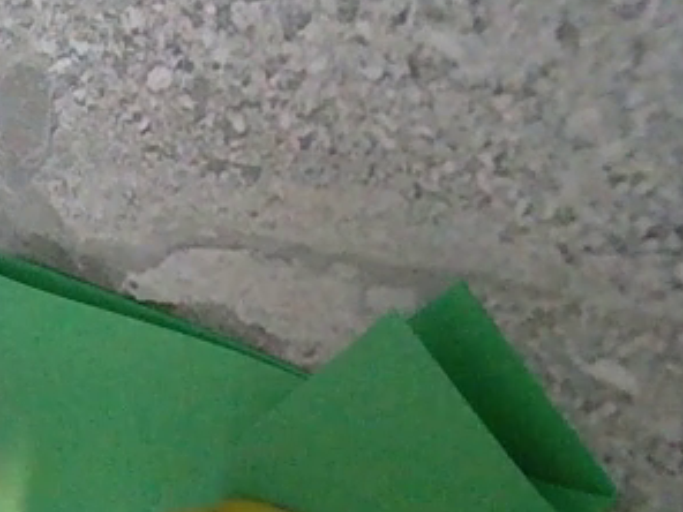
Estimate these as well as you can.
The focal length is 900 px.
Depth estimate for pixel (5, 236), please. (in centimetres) about 10.8 cm
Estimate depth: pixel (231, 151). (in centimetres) about 8.3 cm
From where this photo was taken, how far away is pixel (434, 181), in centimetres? about 7.2 cm
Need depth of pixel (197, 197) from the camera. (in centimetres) about 8.7 cm
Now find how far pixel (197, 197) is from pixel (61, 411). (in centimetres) about 3.8 cm
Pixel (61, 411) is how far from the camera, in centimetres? about 10.8 cm
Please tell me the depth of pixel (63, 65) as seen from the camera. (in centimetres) about 9.4 cm
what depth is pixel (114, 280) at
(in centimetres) about 9.8 cm
